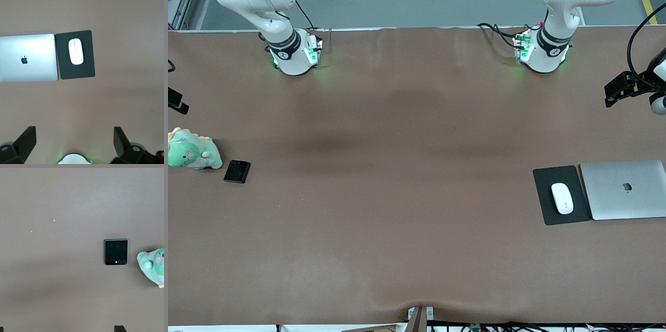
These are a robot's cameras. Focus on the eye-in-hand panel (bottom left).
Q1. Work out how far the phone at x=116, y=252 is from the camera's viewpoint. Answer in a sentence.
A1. From the lens, the phone at x=116, y=252 is about 609mm away.

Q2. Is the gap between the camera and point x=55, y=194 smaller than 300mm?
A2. No

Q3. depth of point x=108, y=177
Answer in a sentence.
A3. The picture puts point x=108, y=177 at a depth of 586mm.

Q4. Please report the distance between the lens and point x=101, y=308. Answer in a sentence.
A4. Point x=101, y=308 sits 640mm from the camera.

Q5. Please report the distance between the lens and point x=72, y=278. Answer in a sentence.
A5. The distance between the camera and point x=72, y=278 comes out to 626mm.

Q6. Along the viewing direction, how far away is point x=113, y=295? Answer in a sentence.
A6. The z-distance from the camera to point x=113, y=295 is 635mm.

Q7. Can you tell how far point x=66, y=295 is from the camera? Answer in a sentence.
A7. Point x=66, y=295 has a depth from the camera of 633mm.

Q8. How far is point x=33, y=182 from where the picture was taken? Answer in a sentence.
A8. From the lens, point x=33, y=182 is about 586mm away.

